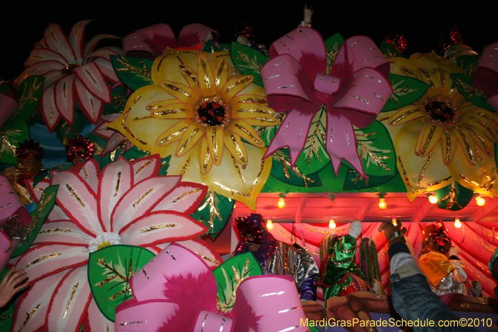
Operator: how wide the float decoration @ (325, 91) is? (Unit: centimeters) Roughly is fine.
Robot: 112 centimeters
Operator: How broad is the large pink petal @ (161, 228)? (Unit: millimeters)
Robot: 204 millimeters
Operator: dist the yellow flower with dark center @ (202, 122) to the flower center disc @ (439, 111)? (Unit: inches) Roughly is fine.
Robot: 76 inches
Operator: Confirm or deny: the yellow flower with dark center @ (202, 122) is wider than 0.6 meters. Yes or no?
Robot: yes
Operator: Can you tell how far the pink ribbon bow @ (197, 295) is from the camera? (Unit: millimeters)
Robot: 2091 millimeters
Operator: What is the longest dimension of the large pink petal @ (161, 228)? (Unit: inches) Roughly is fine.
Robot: 23 inches
